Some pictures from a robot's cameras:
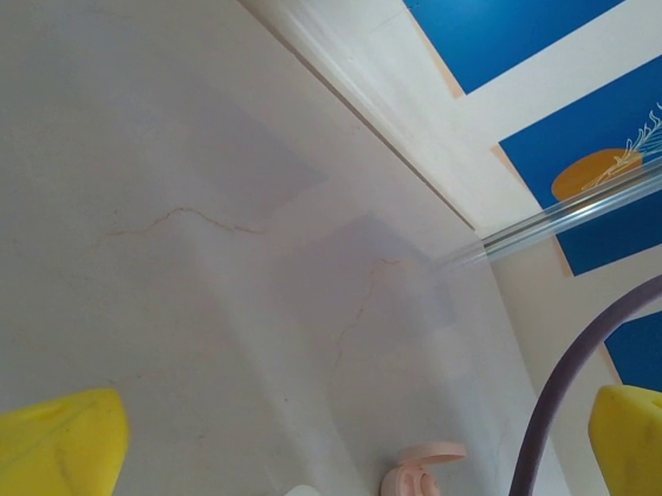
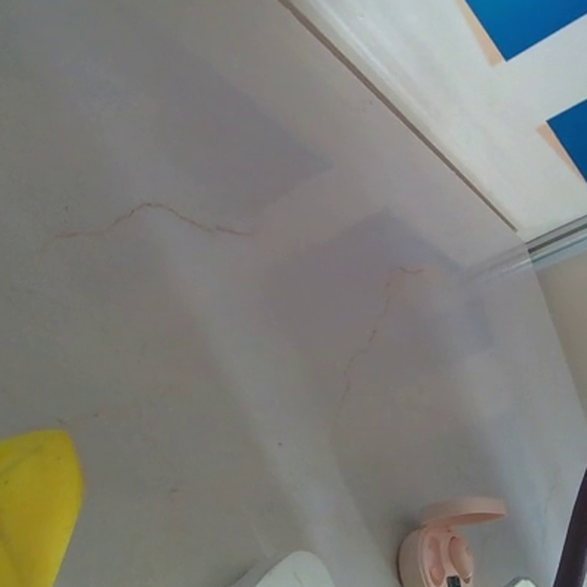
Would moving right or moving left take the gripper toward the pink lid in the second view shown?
right
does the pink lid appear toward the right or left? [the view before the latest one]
right
